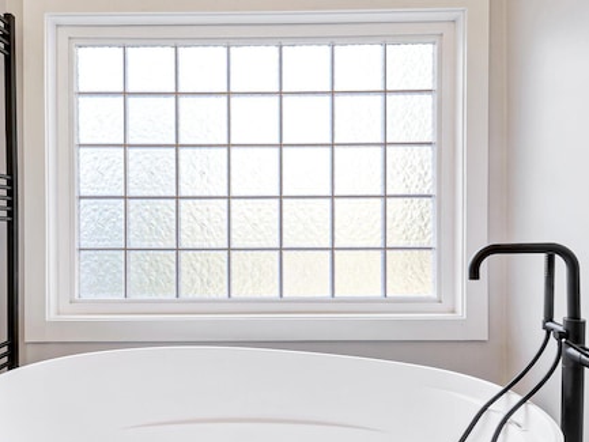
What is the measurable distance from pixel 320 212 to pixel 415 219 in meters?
0.40

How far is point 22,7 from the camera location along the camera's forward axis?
6.59ft

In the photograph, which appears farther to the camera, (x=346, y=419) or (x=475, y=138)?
(x=475, y=138)

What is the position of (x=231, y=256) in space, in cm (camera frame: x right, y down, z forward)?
(-27, 15, 220)

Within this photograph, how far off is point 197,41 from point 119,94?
1.29 ft

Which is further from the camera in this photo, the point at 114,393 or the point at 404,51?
the point at 404,51

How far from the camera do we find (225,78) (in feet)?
7.26

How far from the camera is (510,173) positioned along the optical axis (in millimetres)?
2105

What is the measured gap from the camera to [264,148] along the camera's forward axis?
7.28ft

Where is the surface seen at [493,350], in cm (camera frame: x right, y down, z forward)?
(78, 51, 211)

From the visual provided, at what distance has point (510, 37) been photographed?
2.12m

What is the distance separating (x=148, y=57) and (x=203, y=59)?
227mm

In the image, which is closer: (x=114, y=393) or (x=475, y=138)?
(x=114, y=393)

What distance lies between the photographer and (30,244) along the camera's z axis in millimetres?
1985

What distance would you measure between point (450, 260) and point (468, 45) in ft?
2.75

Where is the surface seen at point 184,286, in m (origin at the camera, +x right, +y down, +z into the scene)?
(-0.47, 0.28, 2.17)

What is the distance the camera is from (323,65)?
224 centimetres

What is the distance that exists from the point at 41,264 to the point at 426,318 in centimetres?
152

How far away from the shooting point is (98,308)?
6.87ft

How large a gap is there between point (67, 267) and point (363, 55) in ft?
4.95

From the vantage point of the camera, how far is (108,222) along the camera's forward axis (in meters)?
2.15
